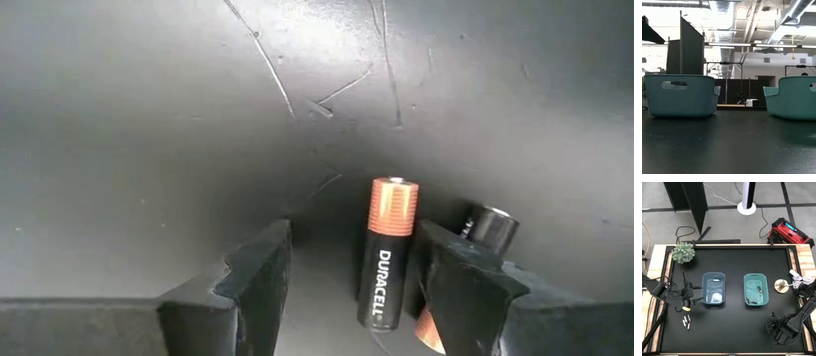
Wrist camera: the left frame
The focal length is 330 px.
Operator: How should I move — left/right, up/down — so the gripper aims at the black-and-copper battery near [388, 211] (millimetres)?
Robot: right by 11, up by 9
